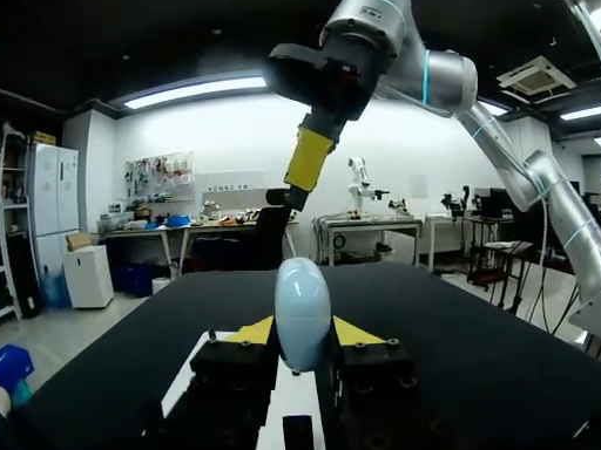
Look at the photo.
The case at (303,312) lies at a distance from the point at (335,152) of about 317 cm.
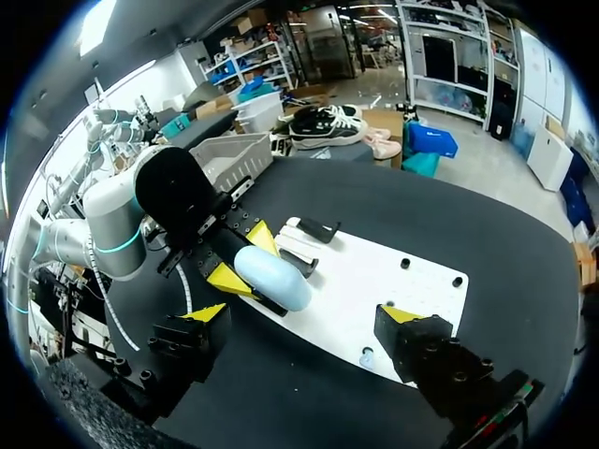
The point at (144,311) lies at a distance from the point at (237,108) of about 168 cm.
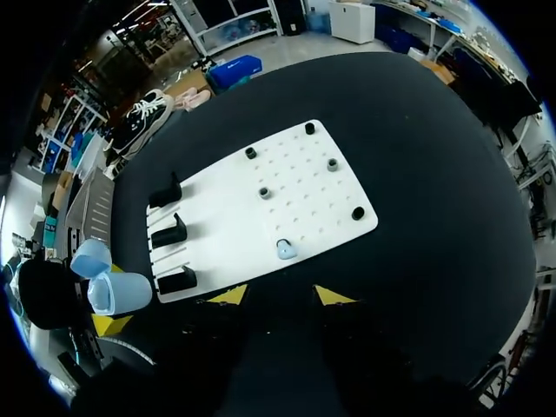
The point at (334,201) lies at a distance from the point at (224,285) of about 15 cm.
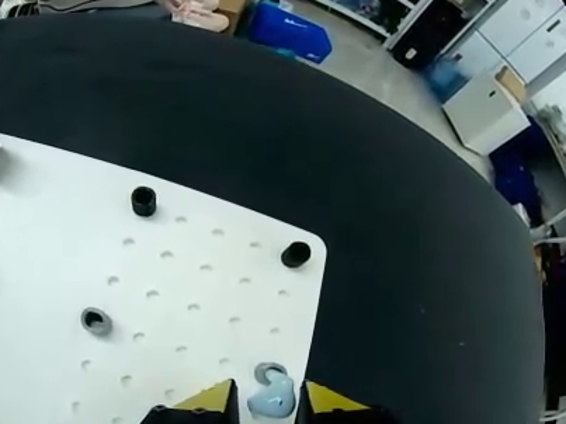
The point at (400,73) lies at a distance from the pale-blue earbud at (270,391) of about 279 cm.
